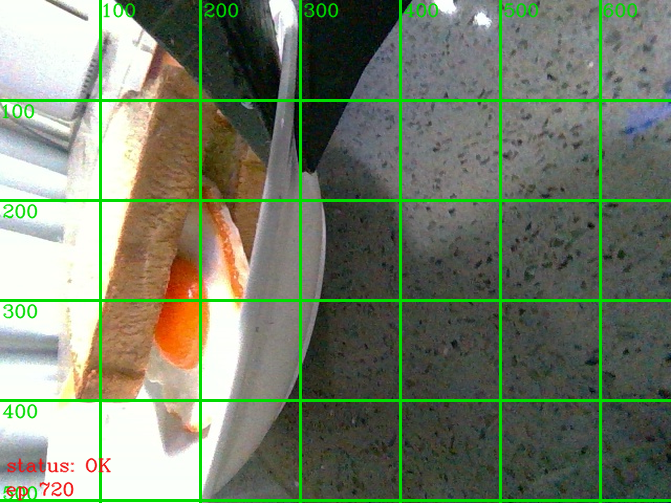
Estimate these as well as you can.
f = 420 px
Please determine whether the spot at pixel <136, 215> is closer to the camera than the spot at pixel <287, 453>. Yes
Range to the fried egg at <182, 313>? About 139 millimeters
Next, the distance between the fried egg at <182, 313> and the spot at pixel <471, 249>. About 94 millimeters
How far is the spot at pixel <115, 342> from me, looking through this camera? About 126 millimeters
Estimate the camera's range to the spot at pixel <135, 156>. About 123 millimeters
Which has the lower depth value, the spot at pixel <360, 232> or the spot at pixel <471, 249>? The spot at pixel <471, 249>
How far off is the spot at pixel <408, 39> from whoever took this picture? About 152 millimeters
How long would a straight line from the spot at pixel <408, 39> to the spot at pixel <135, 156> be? About 103 millimeters
